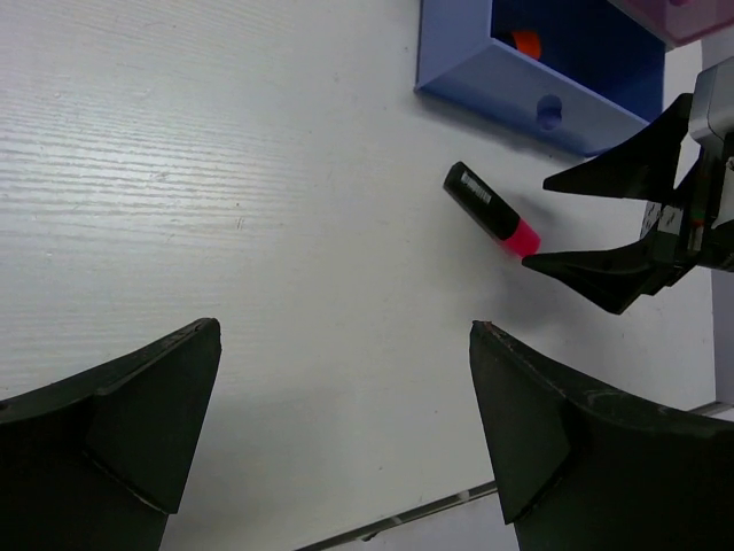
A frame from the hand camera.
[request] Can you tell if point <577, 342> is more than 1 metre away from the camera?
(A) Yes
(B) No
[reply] (B)
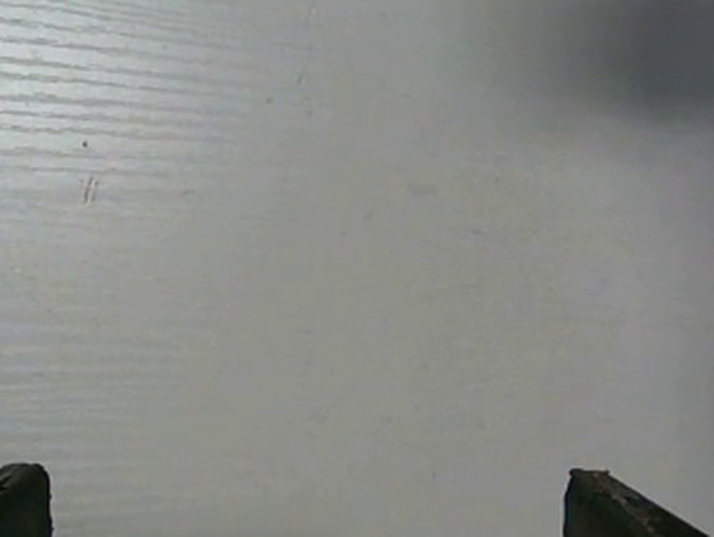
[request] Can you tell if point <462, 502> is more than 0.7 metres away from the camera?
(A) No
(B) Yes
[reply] (A)
